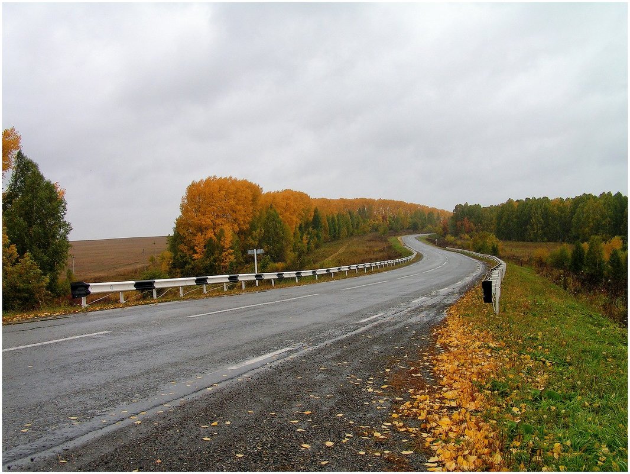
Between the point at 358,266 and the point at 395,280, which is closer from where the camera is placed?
the point at 395,280

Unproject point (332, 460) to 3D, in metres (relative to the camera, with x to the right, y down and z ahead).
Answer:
(0.14, 1.81, 3.46)

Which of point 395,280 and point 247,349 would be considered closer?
point 247,349

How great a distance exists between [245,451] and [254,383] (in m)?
1.84

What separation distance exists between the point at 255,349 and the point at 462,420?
3.85 metres

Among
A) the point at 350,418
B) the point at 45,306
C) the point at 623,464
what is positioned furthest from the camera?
the point at 45,306

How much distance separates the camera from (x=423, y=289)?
19297 mm

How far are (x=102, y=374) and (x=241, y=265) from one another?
154 ft

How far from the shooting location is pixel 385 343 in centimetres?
805

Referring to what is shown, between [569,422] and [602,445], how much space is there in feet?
1.68

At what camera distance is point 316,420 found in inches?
168

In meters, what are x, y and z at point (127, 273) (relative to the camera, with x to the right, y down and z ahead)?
(-30.56, 5.99, 69.69)

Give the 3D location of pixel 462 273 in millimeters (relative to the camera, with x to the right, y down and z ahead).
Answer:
(10858, 2698, 31406)

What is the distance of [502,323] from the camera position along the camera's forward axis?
9945 millimetres

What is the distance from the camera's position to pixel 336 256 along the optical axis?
256ft

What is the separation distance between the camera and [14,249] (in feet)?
71.8

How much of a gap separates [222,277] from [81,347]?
505 inches

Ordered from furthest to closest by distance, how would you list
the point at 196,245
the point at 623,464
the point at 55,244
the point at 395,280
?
the point at 196,245
the point at 55,244
the point at 395,280
the point at 623,464

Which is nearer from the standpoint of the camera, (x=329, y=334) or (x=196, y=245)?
(x=329, y=334)

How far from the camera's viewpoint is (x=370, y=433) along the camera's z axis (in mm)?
4023

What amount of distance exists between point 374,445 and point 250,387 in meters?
1.95

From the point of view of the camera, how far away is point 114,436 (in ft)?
12.4

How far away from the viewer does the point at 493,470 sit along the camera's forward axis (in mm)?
3436
